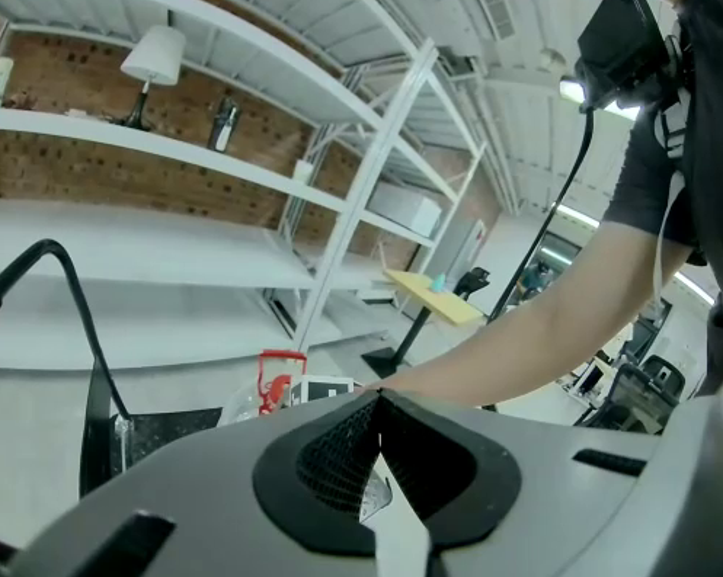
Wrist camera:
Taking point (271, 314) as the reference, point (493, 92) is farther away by 0.24 m.
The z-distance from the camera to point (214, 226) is 1.17 m.
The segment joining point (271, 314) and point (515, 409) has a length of 2.53 m.
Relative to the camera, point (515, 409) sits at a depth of 1.86 m.
